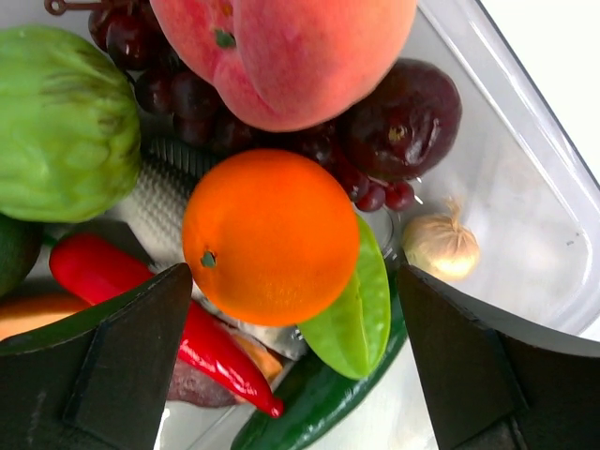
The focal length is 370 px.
**In the camera image, does the red chili seen at (88, 266) fail to be on the gripper's left?**
No

**If someone pokes the left side of the dark green cucumber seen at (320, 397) from the camera's perspective, does it slide closer or farther with respect to the red chili seen at (88, 266)?**
Farther

